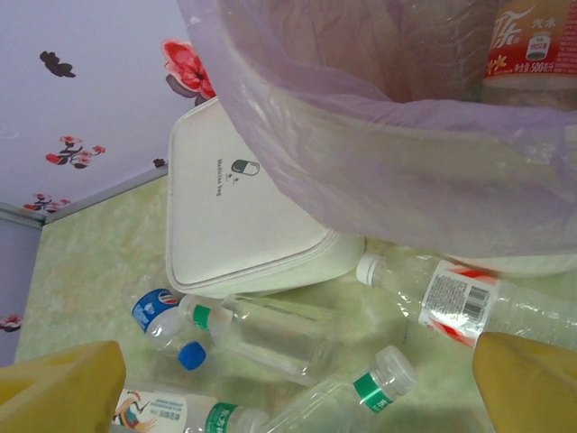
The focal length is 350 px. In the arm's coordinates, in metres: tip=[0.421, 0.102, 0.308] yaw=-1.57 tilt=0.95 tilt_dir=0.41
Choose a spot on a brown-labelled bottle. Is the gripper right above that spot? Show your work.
Brown-labelled bottle: at (531, 45)
Going straight down, the gripper lands at: (449, 362)
Offset right in the picture ≈ 0.101 m
Offset up in the picture ≈ 0.173 m
Picture right, in the arm's axes = (cos(yaw), sin(yaw)) = (cos(-1.57), sin(-1.57)) = (0.001, -1.000)
Picture up, in the arm's axes = (-sin(yaw), cos(yaw)) = (1.000, 0.001)
Move = offset right × picture right + offset up × picture up = 0.101 × (0.001, -1.000) + 0.173 × (1.000, 0.001) = (0.173, -0.101) m
New position = tip + move = (0.421, 0.102) + (0.173, -0.101) = (0.594, 0.001) m
Distance to move = √(0.173² + (-0.101)²) = 0.200 m
Lined up (within 0.02 m)? 0.200 ≥ 0.02, so no
